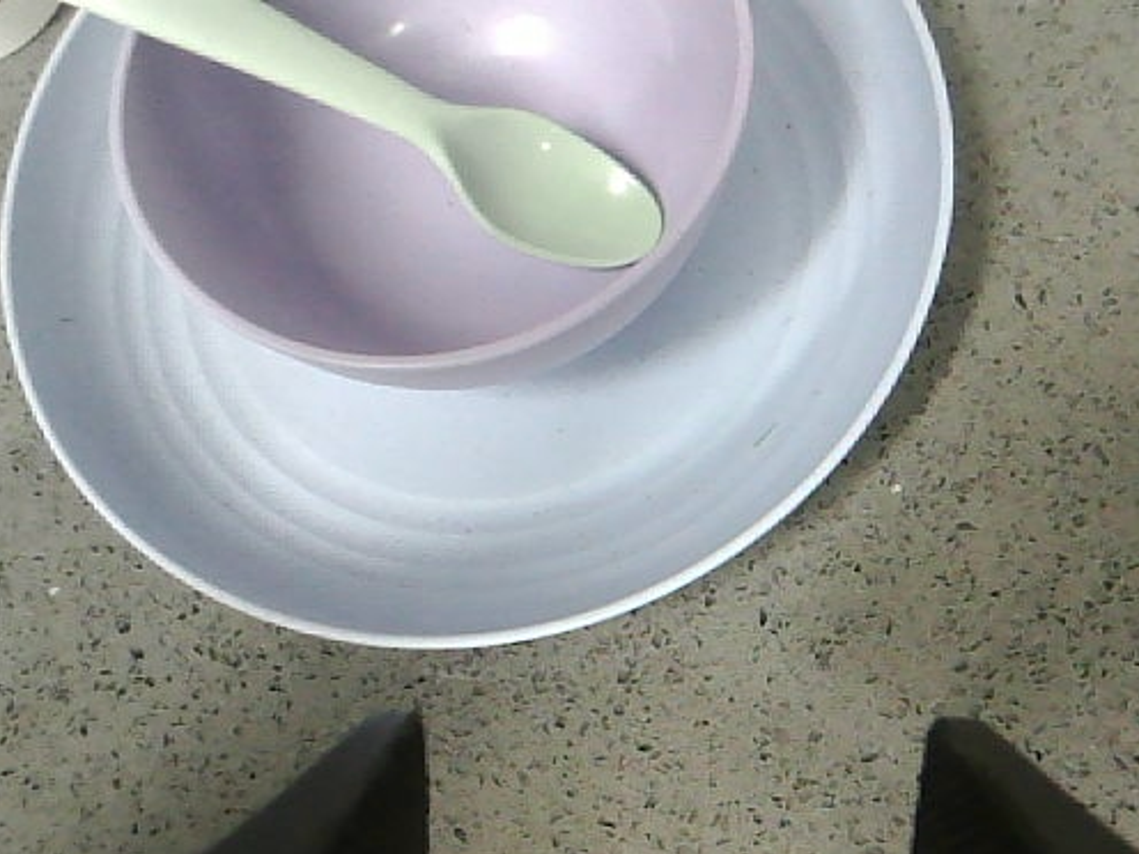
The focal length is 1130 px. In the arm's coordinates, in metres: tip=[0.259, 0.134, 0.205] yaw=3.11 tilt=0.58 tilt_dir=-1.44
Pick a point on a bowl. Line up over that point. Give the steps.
Bowl: pixel (295, 216)
Spot straight below the gripper: (730, 767)
Offset right in the image ≈ -0.102 m
Offset up in the image ≈ 0.127 m
Image right, in the arm's axes = (cos(yaw), sin(yaw)) = (cos(3.11), sin(3.11)) = (-1.000, 0.032)
Image up, in the arm's axes = (-sin(yaw), cos(yaw)) = (-0.032, -1.000)
Move = offset right · image right + offset up · image up = -0.102 · (-1.000, 0.032) + 0.127 · (-0.032, -1.000) = (0.098, -0.130) m
Goal = tip + move = (0.259, 0.134) + (0.098, -0.130) = (0.357, 0.004) m
Length of the move = √(0.098² + (-0.130)²) = 0.163 m
Lined up before moving (within 0.02 m)? 0.163 ≥ 0.02, so no
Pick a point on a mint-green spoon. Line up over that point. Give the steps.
Mint-green spoon: pixel (538, 184)
Spot straight below the gripper: (730, 767)
Offset right in the image ≈ -0.045 m
Offset up in the image ≈ 0.135 m
Image right, in the arm's axes = (cos(yaw), sin(yaw)) = (cos(3.11), sin(3.11)) = (-1.000, 0.032)
Image up, in the arm's axes = (-sin(yaw), cos(yaw)) = (-0.032, -1.000)
Move = offset right · image right + offset up · image up = -0.045 · (-1.000, 0.032) + 0.135 · (-0.032, -1.000) = (0.041, -0.136) m
Goal = tip + move = (0.259, 0.134) + (0.041, -0.136) = (0.300, -0.002) m
Length of the move = √(0.041² + (-0.136)²) = 0.142 m
Lined up before moving (within 0.02 m)? 0.142 ≥ 0.02, so no
